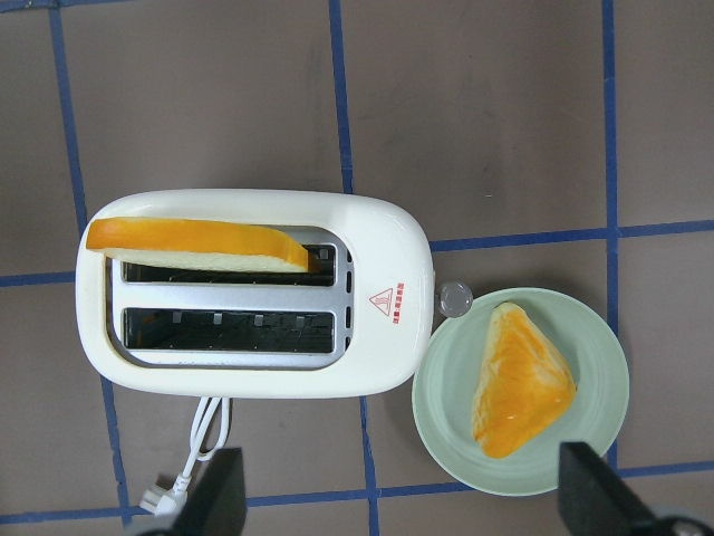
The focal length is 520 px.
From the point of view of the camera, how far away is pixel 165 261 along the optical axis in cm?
29.4

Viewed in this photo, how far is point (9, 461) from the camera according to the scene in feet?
1.67

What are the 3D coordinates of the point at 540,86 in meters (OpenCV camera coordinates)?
(0.159, -0.159, 0.462)

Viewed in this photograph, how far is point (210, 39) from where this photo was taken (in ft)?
1.49

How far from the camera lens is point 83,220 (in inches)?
18.71

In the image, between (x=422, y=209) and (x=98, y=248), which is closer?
(x=98, y=248)

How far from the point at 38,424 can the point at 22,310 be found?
4.52 inches

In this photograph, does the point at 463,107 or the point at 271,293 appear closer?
the point at 271,293

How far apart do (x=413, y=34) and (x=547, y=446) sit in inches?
15.98

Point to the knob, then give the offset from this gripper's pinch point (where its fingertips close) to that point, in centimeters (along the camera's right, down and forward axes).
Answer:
(454, 297), offset (4.9, -3.8, 17.7)

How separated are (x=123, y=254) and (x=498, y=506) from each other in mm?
437

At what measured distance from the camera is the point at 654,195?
1.560 ft

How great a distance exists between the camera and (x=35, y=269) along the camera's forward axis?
48.2cm

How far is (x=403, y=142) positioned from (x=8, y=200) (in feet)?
1.20

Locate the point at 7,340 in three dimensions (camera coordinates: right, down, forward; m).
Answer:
(-0.342, 0.073, 0.492)

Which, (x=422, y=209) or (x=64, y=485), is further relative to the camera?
(x=64, y=485)

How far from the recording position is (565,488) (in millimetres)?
141

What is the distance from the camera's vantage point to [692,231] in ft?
1.57
